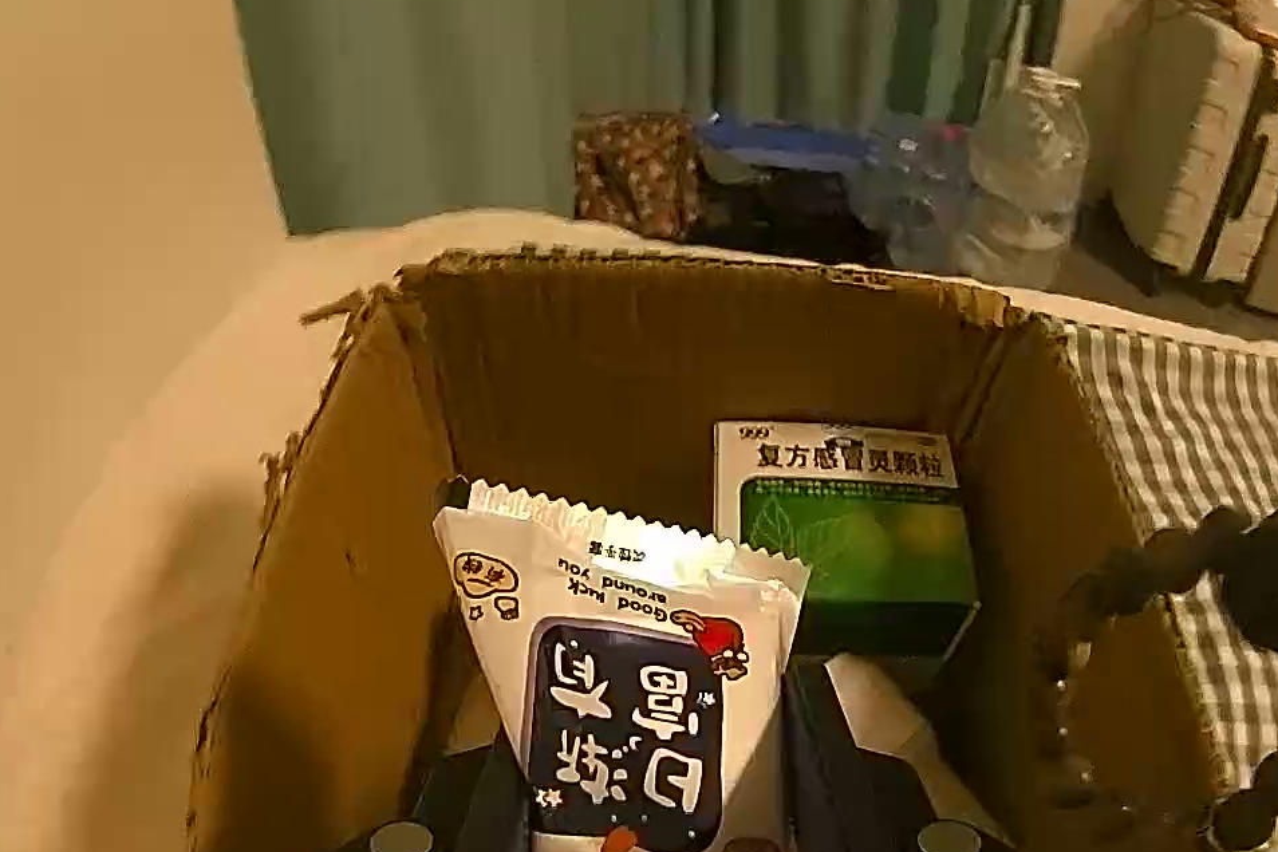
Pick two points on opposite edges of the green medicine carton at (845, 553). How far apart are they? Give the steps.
True size ≈ 7.8 cm
Opposite edges: (845, 425), (845, 653)
Apparent size = 653 − 425 = 228 px
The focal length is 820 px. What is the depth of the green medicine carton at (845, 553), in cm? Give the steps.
Distance from the camera = focal length × true size / apparent size = 820 × 7.8 / 228 = 28.1 cm
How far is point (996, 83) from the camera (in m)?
1.70
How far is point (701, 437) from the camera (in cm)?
29.0
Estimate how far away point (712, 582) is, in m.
0.10
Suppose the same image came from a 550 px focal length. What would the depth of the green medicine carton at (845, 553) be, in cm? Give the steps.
Distance from the camera = focal length × true size / apparent size = 550 × 7.8 / 228 = 18.8 cm
